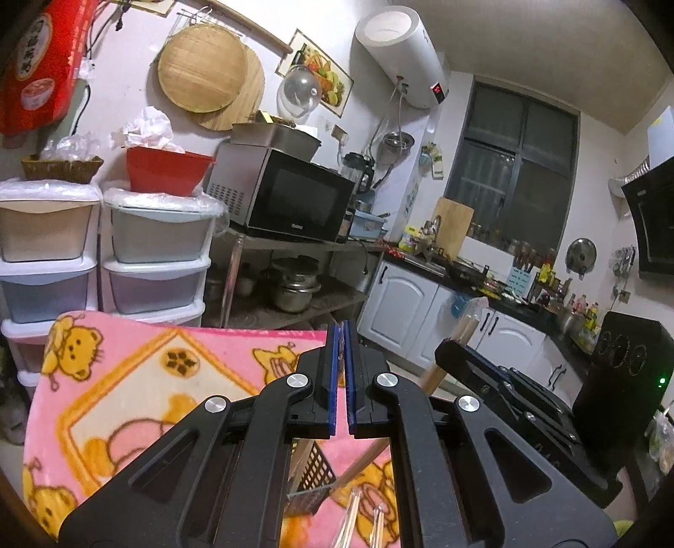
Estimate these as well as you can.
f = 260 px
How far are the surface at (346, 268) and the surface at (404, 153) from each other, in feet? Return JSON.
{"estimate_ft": 3.4}
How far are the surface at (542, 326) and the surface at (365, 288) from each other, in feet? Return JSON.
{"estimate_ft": 4.1}
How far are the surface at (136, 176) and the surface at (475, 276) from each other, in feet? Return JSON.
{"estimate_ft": 5.7}
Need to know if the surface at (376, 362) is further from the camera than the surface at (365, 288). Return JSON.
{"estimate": false}
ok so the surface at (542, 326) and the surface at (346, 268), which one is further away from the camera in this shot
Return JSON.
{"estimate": "surface at (346, 268)"}
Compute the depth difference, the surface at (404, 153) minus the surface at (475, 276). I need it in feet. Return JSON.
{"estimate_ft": 1.3}
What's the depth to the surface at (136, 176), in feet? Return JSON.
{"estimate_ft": 1.6}
